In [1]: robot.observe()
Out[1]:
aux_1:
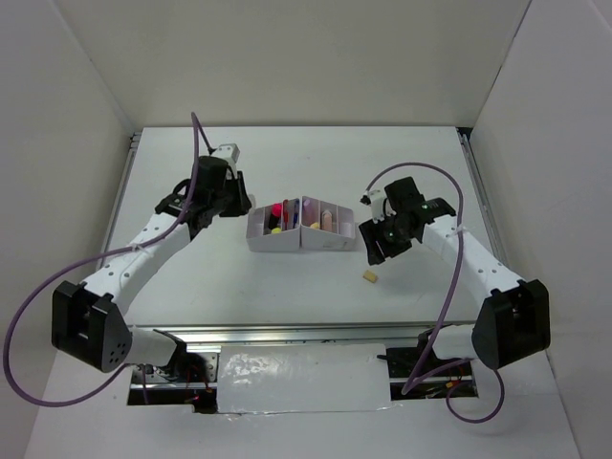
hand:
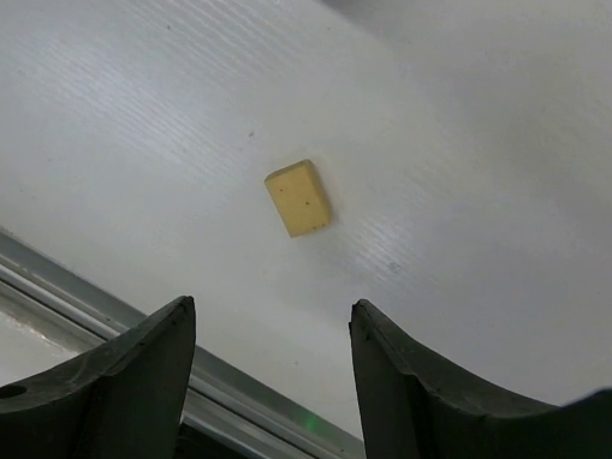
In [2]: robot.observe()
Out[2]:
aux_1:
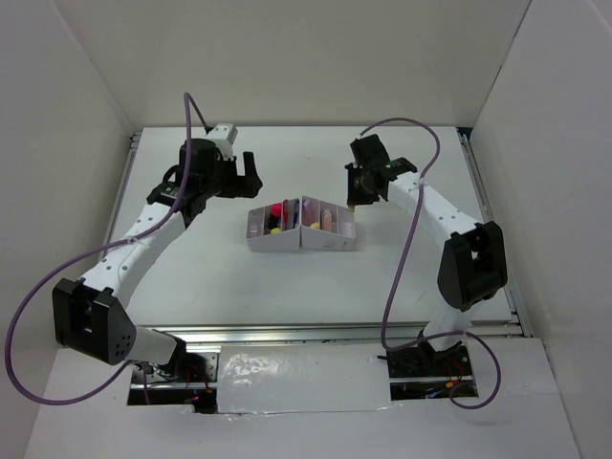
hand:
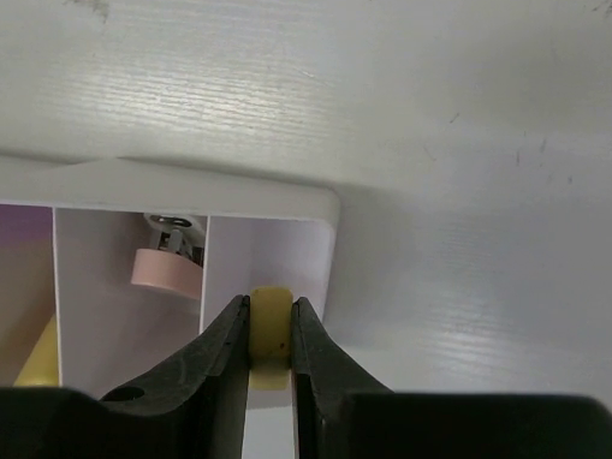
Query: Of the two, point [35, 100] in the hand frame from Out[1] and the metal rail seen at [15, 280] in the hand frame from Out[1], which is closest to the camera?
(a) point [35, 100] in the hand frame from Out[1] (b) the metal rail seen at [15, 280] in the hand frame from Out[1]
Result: a
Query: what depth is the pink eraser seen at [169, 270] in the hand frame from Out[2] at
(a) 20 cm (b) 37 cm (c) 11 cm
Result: a
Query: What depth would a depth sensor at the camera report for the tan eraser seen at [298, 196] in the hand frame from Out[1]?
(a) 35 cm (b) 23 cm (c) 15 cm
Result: b
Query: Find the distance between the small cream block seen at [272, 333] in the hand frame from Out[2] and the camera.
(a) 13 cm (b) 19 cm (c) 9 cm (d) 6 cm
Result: a
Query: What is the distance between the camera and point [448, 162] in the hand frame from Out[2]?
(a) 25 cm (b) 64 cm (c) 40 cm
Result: a
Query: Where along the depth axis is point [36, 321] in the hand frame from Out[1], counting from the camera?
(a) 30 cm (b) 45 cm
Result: a
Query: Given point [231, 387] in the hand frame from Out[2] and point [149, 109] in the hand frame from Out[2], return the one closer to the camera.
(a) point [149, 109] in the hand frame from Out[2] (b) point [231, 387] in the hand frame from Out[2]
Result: b
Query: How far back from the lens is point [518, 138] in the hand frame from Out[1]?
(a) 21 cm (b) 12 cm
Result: a
